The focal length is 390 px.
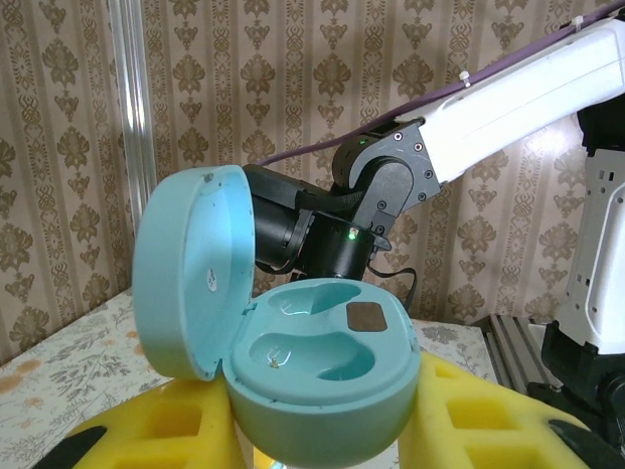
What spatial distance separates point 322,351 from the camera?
81mm

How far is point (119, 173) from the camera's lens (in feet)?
2.601

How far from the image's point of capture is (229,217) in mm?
102

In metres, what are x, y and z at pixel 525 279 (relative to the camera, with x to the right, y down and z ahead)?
(0.395, 0.083, 0.715)

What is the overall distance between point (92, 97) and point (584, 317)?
0.815 meters

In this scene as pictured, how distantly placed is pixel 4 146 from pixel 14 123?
39mm

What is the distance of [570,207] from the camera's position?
666mm

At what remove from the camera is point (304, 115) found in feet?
2.403

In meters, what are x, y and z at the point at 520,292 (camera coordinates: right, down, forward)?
(0.390, 0.109, 0.724)

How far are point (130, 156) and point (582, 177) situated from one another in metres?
0.846

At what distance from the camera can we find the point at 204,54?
744mm

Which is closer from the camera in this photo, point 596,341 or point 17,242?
point 596,341

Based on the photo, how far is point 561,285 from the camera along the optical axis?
704 mm

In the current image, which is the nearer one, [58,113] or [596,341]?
[596,341]

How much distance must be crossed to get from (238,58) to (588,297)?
2.192 feet

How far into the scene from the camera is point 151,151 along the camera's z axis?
82.2 cm

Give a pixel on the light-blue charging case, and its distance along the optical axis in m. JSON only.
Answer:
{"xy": [325, 381], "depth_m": 0.065}

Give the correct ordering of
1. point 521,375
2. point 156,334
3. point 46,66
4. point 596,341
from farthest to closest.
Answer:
point 46,66 > point 521,375 > point 596,341 > point 156,334
